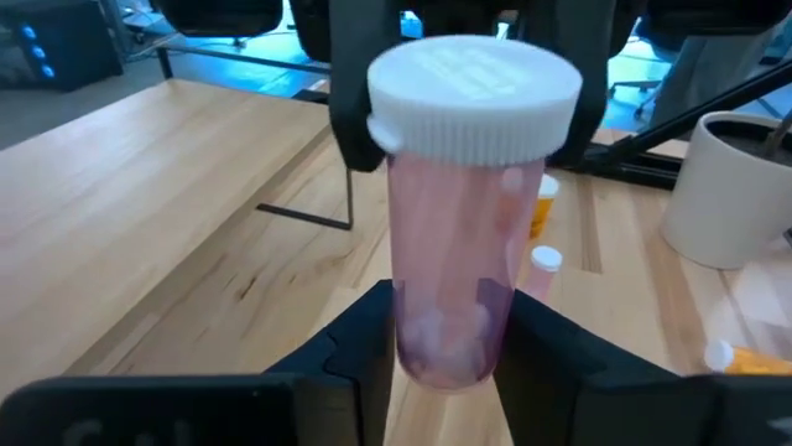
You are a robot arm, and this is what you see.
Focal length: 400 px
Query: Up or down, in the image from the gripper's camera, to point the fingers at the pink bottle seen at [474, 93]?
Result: up
